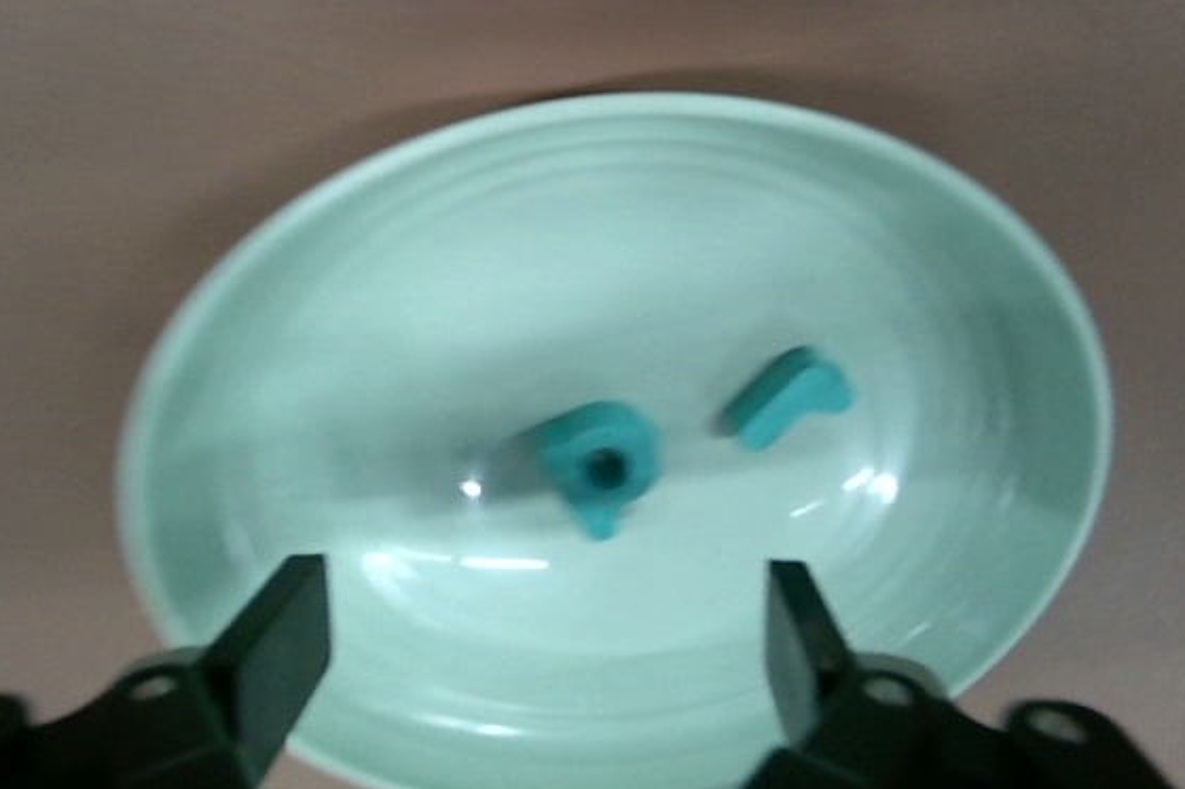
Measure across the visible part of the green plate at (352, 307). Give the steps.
Physical size ~ 19.0 cm
Edges: (121, 442), (1109, 442)
Apparent size = 1109 - 121 = 988 px
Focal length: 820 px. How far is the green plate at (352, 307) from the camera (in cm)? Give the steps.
Depth = focal length * physical size / apparent size = 820 * 19.0 / 988 = 15.8 cm
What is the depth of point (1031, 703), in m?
0.10
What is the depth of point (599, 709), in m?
0.22
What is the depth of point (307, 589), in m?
0.14
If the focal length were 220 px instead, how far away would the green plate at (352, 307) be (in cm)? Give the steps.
Depth = focal length * physical size / apparent size = 220 * 19.0 / 988 = 4.2 cm
